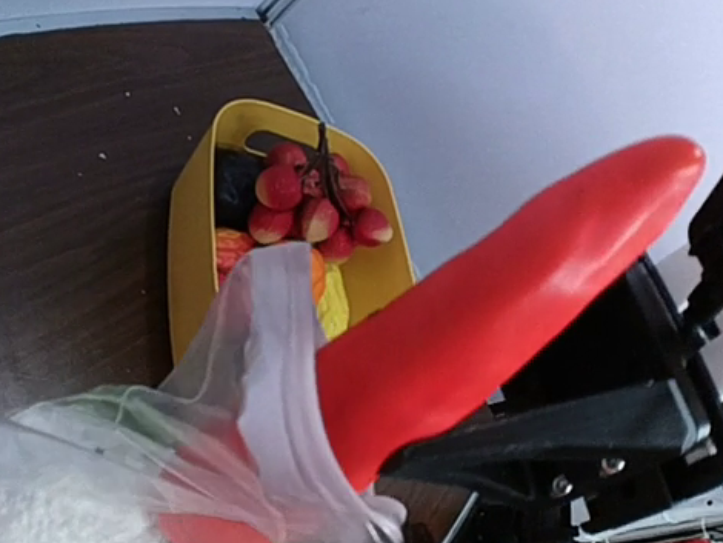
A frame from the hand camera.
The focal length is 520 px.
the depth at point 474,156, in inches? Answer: That's 25.4 inches.
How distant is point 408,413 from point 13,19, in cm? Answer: I'd say 55.8 centimeters.
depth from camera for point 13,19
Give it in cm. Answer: Roughly 40.9 centimeters from the viewpoint.
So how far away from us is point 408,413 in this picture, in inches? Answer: Looks like 4.3 inches.
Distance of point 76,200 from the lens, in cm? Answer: Approximately 40.5 centimeters.
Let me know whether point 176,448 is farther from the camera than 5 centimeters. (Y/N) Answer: Y
